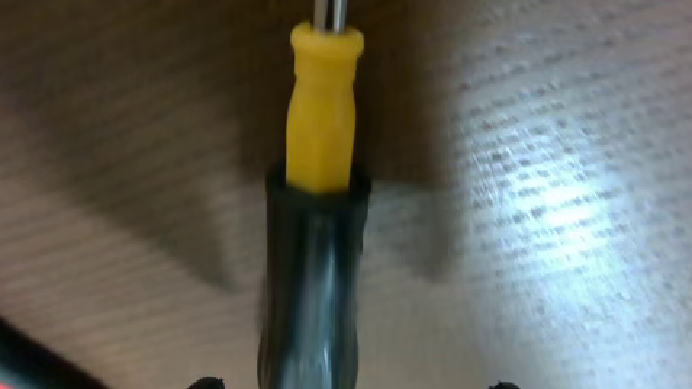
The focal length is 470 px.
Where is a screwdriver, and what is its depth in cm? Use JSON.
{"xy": [318, 189], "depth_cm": 7.4}
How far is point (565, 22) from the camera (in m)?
0.07
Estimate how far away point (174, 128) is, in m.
0.09
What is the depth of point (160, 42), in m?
0.08
